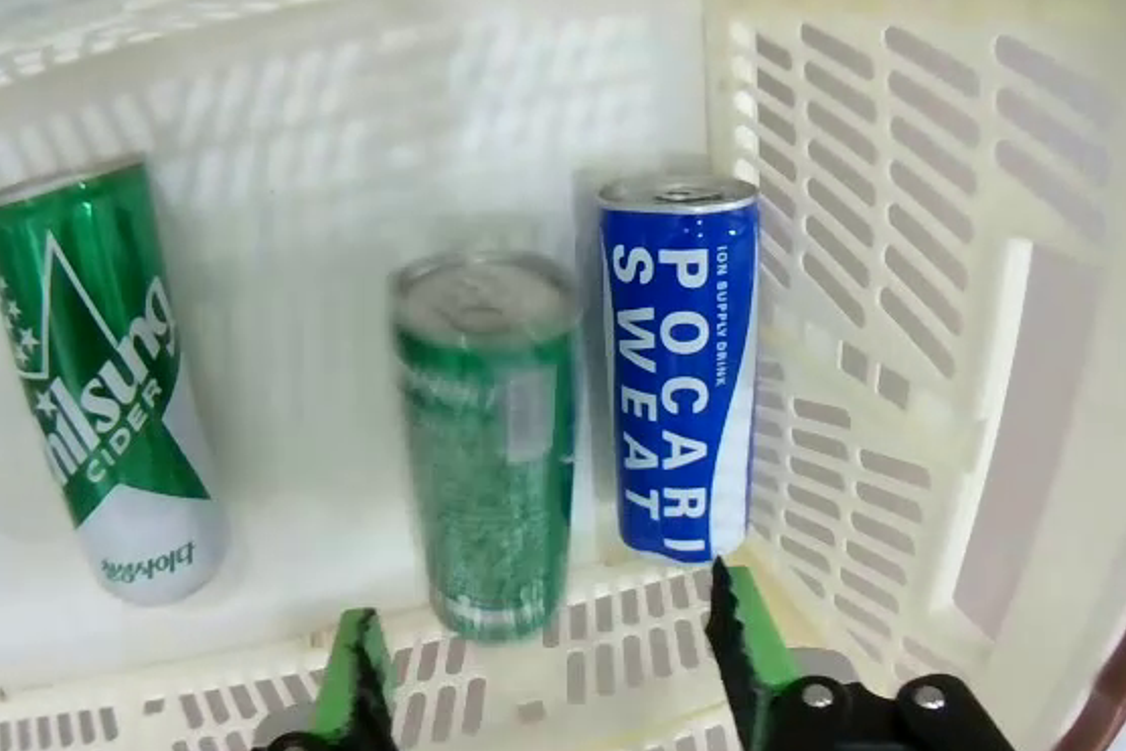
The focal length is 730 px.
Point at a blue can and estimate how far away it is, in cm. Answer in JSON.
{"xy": [679, 233], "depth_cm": 20.6}
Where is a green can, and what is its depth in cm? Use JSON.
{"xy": [485, 322], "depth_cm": 19.8}
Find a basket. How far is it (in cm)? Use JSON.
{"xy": [351, 100], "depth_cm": 20.9}
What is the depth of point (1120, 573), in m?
0.111
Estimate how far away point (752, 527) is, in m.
0.285
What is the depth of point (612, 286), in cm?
22.6
